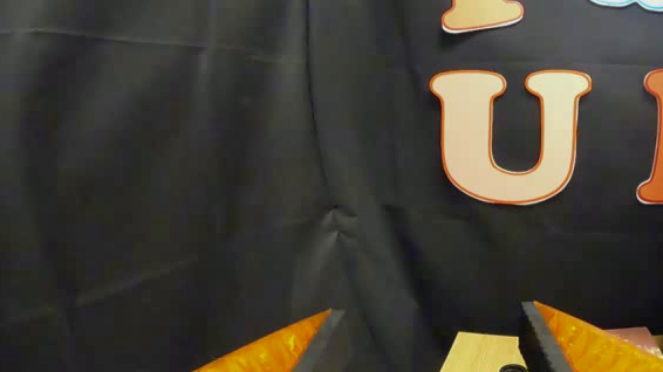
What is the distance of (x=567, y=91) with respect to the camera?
1.913 ft

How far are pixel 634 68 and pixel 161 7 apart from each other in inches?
33.56

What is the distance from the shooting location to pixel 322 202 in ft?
2.743

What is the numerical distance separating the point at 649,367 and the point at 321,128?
78.7cm

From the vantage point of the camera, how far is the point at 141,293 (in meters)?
0.470

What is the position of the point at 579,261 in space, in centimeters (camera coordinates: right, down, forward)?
(48.7, 19.3, 62.5)

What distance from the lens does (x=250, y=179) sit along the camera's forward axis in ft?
2.195

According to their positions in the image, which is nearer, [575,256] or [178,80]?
[178,80]

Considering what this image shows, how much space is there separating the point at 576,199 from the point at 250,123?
643 mm

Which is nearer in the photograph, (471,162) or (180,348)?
(180,348)

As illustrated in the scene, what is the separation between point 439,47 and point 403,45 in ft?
0.277

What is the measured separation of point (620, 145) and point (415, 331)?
0.696m

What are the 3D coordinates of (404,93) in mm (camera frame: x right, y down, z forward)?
(154, -228, 770)

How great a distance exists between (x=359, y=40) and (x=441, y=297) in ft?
2.298

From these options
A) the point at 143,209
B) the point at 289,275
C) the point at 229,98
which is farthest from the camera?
the point at 289,275

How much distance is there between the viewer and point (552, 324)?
0.374 feet

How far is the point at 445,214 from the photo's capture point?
0.770m

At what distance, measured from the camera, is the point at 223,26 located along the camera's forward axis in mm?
593

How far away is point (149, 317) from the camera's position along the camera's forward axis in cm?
47.5

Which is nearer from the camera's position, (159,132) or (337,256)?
(159,132)

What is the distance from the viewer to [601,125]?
1.834ft

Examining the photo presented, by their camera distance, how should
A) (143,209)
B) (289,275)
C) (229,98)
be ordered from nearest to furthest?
(143,209) → (229,98) → (289,275)

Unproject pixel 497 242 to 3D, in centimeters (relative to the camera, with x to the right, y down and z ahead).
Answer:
(33.8, 14.3, 71.8)
